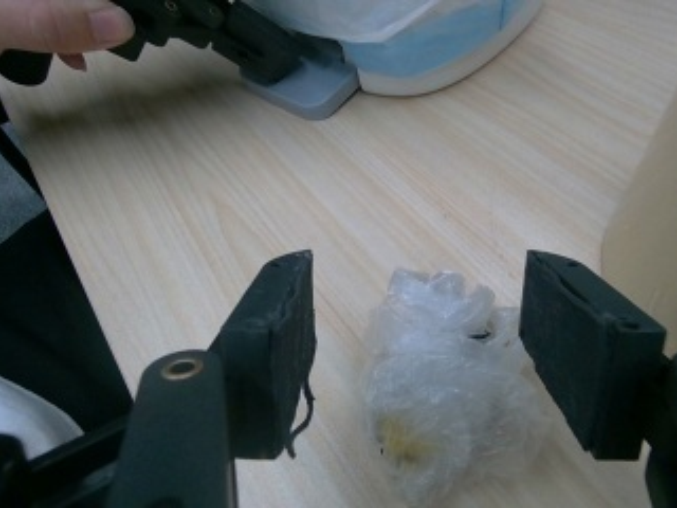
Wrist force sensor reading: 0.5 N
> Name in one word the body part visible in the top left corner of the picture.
Hand
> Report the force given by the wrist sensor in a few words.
0.5 N
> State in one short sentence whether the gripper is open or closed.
The gripper is open.
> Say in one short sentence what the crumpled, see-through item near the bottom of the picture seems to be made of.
It seems to be made of thin clear plastic.
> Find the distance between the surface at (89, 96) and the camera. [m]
0.293 meters
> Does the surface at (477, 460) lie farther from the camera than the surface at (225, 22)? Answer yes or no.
no
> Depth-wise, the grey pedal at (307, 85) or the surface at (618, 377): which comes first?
the surface at (618, 377)
